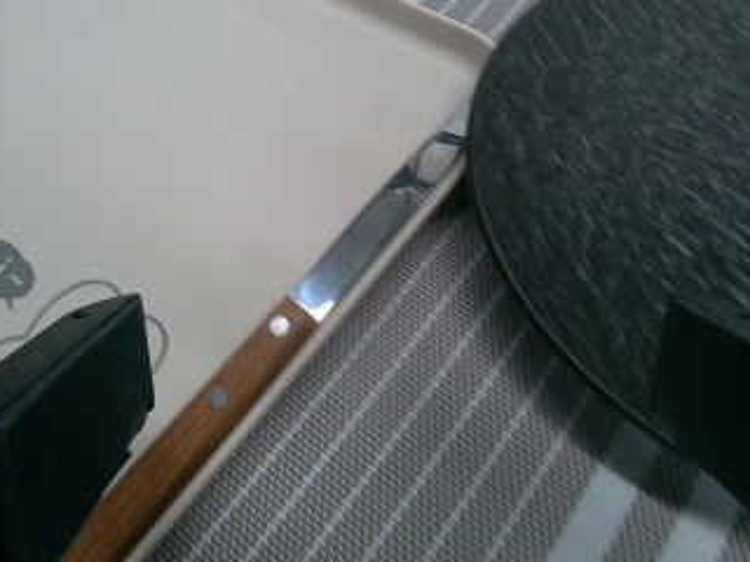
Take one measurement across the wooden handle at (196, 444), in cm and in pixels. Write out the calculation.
Actual size ≈ 1.4 cm
Opposite edges: (172, 424), (209, 456)
Size in the image = √((209 - 172)² + (456 - 424)²) = 49 px
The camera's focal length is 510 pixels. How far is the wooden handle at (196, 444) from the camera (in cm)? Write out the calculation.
Distance = focal length · actual size / size in the image = 510 · 1.4 / 49 = 14.6 cm
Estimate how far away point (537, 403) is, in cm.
15.1
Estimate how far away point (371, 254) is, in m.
0.171
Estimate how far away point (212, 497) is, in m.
0.146
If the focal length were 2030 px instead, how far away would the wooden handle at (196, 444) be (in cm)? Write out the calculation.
Distance = focal length · actual size / size in the image = 2030 · 1.4 / 49 = 58.0 cm
